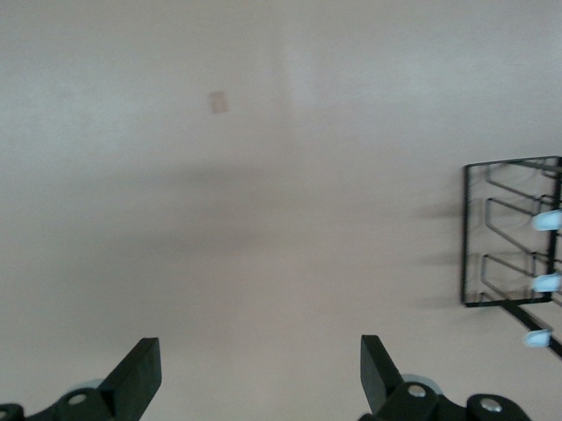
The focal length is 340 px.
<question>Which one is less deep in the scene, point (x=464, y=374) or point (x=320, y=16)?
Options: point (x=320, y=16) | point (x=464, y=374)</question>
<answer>point (x=320, y=16)</answer>
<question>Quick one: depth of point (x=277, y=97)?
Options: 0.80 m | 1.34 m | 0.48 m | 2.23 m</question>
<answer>0.48 m</answer>
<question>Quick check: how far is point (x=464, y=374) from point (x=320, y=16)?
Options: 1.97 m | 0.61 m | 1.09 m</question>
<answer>0.61 m</answer>
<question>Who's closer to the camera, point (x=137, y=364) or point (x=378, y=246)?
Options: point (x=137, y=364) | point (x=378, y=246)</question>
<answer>point (x=137, y=364)</answer>
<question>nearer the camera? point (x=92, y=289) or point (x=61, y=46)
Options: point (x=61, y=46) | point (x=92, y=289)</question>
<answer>point (x=61, y=46)</answer>
